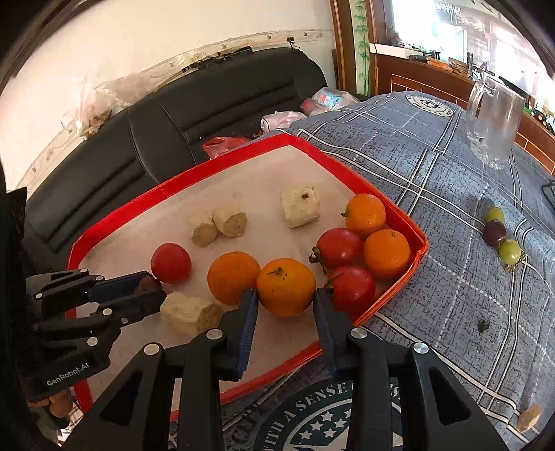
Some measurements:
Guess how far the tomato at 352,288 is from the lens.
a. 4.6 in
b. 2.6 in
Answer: a
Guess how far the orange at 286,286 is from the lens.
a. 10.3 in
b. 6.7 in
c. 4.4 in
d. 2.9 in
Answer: c
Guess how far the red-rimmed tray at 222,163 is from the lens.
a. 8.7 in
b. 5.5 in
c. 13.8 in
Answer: a
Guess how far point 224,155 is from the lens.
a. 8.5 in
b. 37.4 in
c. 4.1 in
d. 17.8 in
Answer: a
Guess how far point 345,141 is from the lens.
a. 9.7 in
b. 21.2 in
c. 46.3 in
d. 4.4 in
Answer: a
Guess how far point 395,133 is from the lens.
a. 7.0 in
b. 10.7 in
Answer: b
